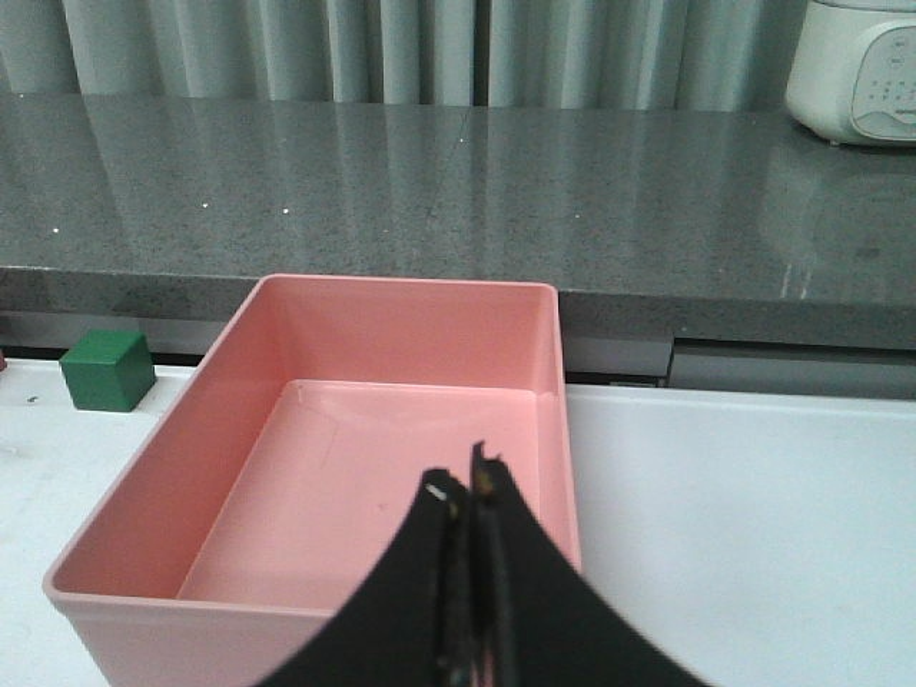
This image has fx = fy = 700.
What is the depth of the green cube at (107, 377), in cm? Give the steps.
Actual span ≈ 6.6 cm
Edge pixels: (105, 410), (110, 332)
Span in the image = √((110 - 105)² + (410 - 332)²) = 78 px
Distance = focal length × actual span / span in the image = 700 × 6.6 / 78 = 59.2 cm
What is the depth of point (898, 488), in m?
0.513
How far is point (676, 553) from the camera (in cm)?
46.1
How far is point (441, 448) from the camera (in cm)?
54.2
